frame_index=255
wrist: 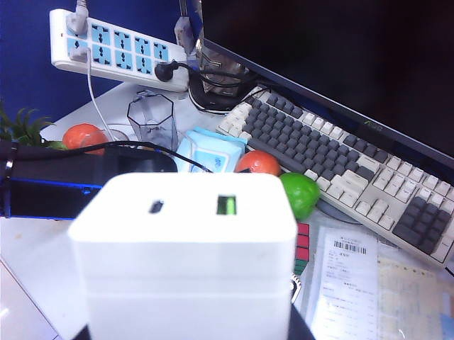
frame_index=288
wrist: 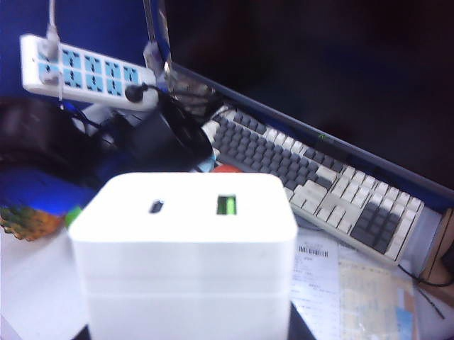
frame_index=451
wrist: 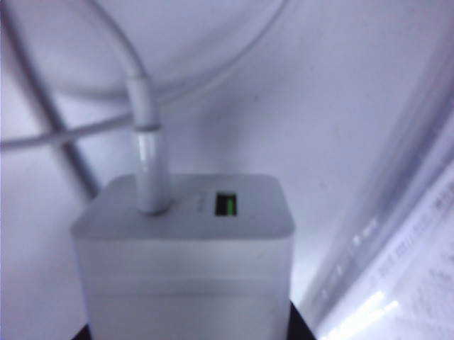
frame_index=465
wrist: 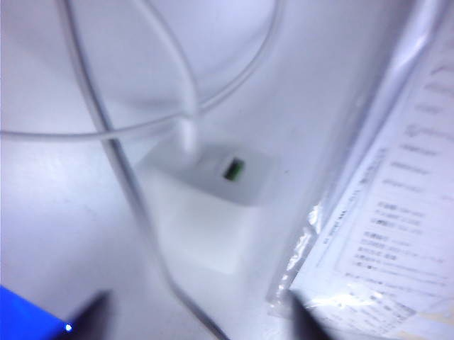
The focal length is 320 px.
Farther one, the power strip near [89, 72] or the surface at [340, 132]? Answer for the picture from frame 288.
The power strip near [89, 72].

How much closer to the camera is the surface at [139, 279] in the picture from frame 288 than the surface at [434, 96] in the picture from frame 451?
4.1 cm.

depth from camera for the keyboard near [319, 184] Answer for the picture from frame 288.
60.0 cm.

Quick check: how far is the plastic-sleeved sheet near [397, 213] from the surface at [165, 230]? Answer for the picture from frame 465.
13.5 cm.

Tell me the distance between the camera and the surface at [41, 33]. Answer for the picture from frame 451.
10.7 cm.

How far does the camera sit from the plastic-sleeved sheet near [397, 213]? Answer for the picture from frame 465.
18.2 cm.

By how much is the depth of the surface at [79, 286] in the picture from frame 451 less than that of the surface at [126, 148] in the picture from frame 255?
11.7 cm.

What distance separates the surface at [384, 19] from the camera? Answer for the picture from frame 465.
15.5 cm.

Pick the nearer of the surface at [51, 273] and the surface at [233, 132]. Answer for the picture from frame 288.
The surface at [51, 273].

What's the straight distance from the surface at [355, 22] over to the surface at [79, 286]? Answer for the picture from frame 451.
16.5 cm.

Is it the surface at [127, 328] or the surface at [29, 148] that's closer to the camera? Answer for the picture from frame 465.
The surface at [29, 148].

